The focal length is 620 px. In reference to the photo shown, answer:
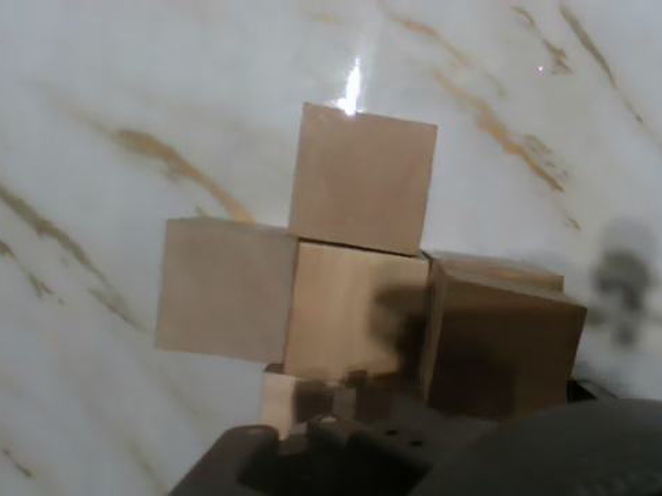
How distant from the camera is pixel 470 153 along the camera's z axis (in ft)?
0.963

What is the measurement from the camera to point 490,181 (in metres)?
0.294

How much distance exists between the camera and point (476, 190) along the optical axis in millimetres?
295

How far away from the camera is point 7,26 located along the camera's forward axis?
29.9 cm

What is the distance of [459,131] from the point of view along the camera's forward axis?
0.292 m
